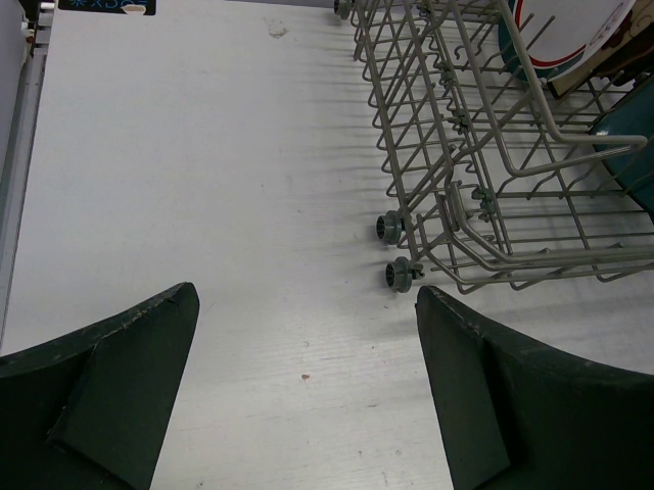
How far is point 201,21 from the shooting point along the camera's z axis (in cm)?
50.8

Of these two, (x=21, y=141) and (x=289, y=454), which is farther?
(x=21, y=141)

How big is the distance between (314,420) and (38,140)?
392 mm

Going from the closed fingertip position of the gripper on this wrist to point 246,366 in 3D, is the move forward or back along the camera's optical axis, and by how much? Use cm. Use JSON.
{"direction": "forward", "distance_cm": 20.9}

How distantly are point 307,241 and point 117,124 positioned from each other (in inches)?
9.60

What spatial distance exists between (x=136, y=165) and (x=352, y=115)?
256mm

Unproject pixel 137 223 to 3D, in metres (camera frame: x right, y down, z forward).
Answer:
(-0.179, -0.025, 0.394)

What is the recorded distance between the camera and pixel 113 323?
0.103 metres

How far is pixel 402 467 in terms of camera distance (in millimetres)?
349

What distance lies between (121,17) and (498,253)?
51.3 centimetres

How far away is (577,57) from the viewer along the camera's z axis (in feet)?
1.388

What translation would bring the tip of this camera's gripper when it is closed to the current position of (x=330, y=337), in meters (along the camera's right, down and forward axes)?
(0.016, 0.068, 0.233)

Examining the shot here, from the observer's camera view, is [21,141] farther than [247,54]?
No

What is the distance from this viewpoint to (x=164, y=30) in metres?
0.493

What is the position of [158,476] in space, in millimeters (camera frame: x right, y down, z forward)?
(-127, 180, 315)

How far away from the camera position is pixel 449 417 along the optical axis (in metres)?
0.112

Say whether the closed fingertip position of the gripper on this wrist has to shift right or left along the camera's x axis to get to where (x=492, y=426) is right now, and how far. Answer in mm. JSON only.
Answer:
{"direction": "right", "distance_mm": 42}

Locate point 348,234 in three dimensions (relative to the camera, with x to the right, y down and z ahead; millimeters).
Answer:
(32, -16, 430)

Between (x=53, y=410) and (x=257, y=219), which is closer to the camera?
(x=53, y=410)

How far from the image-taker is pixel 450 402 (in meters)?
0.112

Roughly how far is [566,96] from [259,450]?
1.774 feet

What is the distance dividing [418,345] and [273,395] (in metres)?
0.148

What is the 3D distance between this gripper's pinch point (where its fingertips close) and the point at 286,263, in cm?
25.6

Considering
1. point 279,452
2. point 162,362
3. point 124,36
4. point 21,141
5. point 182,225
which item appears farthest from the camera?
point 124,36

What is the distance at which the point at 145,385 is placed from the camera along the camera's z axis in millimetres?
108

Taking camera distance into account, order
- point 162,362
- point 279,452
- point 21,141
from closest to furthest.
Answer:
point 162,362
point 279,452
point 21,141

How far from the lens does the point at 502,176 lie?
488 mm
